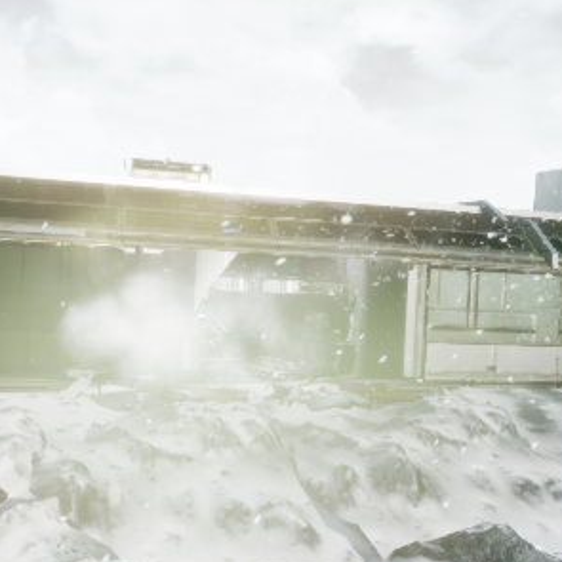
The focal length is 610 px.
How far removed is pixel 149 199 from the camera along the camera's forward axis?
15.0 metres

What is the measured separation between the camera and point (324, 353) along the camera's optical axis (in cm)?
2094

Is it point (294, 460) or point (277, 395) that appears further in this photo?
point (277, 395)

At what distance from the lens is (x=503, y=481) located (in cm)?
1032

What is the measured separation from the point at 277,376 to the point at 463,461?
4298 millimetres

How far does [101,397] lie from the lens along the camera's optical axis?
11206mm

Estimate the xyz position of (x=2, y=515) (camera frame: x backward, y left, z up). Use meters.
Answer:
(-6.47, 3.09, -2.59)

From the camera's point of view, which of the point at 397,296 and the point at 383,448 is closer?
the point at 383,448

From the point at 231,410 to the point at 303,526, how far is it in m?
2.76

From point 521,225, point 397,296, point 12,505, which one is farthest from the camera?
point 521,225

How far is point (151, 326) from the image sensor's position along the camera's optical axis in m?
12.9

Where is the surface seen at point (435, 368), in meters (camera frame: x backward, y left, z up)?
(-15.14, -3.49, -2.04)

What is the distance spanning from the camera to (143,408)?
10.9 metres

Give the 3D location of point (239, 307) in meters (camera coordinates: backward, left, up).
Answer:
(-22.13, 1.66, -0.96)

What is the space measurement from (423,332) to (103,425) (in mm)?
8266

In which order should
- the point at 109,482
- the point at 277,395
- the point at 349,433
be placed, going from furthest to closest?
1. the point at 277,395
2. the point at 349,433
3. the point at 109,482

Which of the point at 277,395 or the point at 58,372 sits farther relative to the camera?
the point at 277,395

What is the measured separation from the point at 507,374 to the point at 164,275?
8.73m

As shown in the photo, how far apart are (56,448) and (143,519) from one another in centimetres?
169

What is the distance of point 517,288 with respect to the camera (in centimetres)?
1582

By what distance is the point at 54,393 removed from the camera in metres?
11.2

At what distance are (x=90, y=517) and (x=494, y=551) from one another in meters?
4.89

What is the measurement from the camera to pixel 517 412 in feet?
45.7
